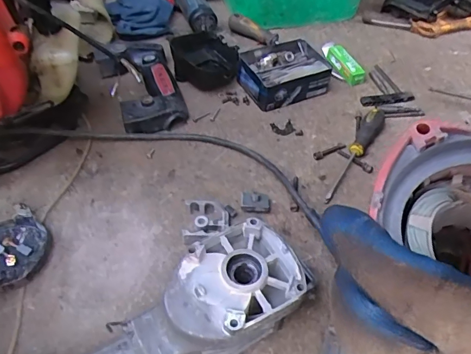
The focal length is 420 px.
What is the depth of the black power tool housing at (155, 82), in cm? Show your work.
Edges: (117, 43), (155, 132)
Real size: about 15.5 cm
Size in the image = sqrt((155 - 117)^2 + (132 - 43)^2) = 97 px
Depth = focal length * real size / size in the image = 420 * 15.5 / 97 = 67.1 cm
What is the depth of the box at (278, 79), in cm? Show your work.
Edges: (240, 85), (327, 60)
Real size: about 14.9 cm
Size in the image = sqrt((327 - 240)^2 + (85 - 60)^2) = 91 px
Depth = focal length * real size / size in the image = 420 * 14.9 / 91 = 68.8 cm
